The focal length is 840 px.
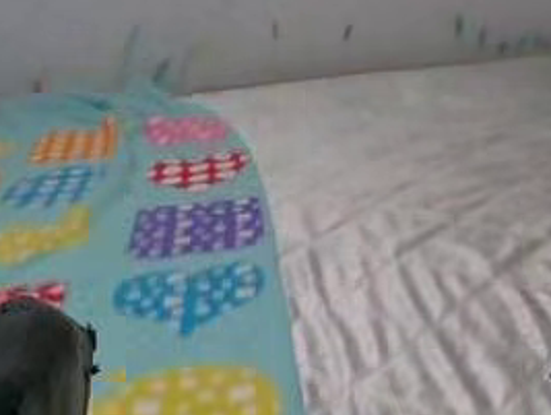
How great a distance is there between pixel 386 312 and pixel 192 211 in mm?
304

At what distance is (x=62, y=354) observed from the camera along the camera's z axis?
8.7cm

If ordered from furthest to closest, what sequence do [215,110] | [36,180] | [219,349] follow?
[215,110] > [36,180] > [219,349]

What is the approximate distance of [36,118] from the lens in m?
1.230

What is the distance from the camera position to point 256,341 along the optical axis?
60.8 centimetres

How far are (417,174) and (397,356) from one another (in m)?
0.375

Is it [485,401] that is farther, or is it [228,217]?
[228,217]

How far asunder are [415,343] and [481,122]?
0.541m

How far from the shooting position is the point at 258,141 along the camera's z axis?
1.080 metres

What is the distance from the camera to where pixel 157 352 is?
0.609m

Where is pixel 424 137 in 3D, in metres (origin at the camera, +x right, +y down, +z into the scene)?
(0.178, -0.081, 1.032)

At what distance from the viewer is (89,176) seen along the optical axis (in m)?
0.999

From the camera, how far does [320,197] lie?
878 millimetres

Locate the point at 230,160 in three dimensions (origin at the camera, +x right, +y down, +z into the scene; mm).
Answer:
(-55, -54, 1024)

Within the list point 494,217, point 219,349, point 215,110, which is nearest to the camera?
point 219,349

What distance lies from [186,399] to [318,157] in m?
0.497

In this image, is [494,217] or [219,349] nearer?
[219,349]

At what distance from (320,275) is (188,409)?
8.20 inches

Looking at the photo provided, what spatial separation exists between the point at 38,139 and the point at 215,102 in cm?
28.0

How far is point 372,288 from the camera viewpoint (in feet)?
2.218

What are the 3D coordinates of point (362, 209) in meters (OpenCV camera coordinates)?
(0.085, 0.004, 0.836)

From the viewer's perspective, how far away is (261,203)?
2.872ft
